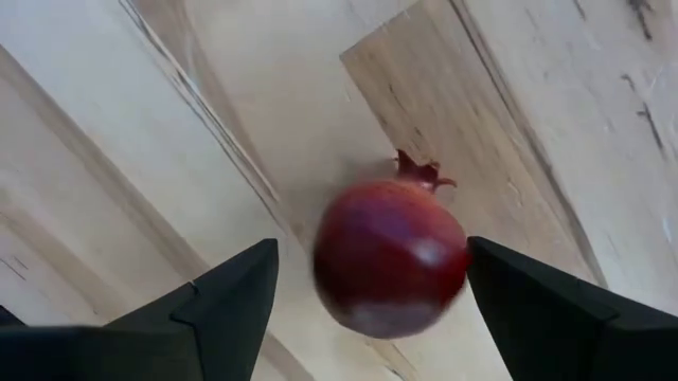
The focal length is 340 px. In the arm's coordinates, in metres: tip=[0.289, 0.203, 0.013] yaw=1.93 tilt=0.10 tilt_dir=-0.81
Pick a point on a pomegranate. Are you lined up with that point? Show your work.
Pomegranate: pixel (392, 257)
Where the gripper would land: (378, 249)
Error right in the picture ≈ 0.003 m
Error up in the picture ≈ 0.008 m (as if seen from straight overhead; perspective puts the point's pixel below the landing spot)
Picture right, in the arm's axes = (cos(yaw), sin(yaw)) = (cos(1.93), sin(1.93)) = (-0.352, 0.936)
Picture up, in the arm's axes = (-sin(yaw), cos(yaw)) = (-0.936, -0.352)
Move = error right · picture right + error up · picture up = 0.003 · (-0.352, 0.936) + 0.008 · (-0.936, -0.352) = (-0.009, 0.000) m
Target = tip + move = (0.289, 0.203) + (-0.009, 0.000) = (0.280, 0.203) m
Length of the move = √((-0.009)² + 0.000²) = 0.009 m
Lined up (within 0.02 m)? 0.009 < 0.02, so yes
